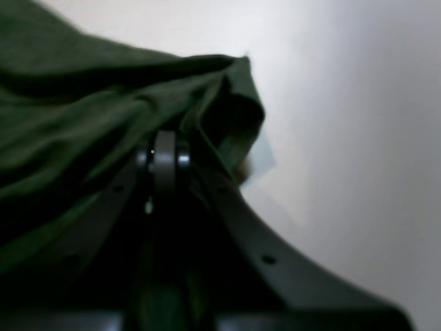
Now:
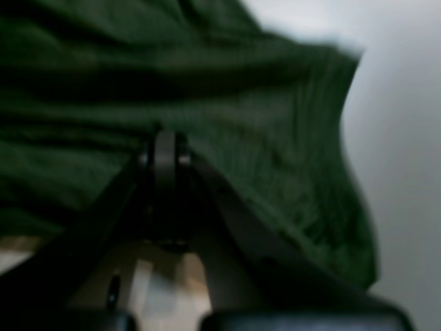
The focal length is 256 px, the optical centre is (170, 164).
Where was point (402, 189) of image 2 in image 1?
out of view
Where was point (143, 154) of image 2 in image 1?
on the gripper
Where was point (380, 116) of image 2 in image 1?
[372, 131]
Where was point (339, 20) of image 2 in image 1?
[259, 8]
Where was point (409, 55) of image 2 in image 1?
[383, 13]
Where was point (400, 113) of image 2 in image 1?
[403, 113]
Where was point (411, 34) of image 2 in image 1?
out of view
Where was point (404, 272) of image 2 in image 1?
out of view
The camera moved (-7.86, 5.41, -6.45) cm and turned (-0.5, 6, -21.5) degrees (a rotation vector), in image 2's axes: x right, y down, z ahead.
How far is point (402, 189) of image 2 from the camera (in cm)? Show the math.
In image 1: out of view, so can't triangulate
Depth ≈ 17.9 cm
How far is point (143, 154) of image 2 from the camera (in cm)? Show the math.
In image 1: it moves with the camera, so can't triangulate
Depth ≈ 10.1 cm
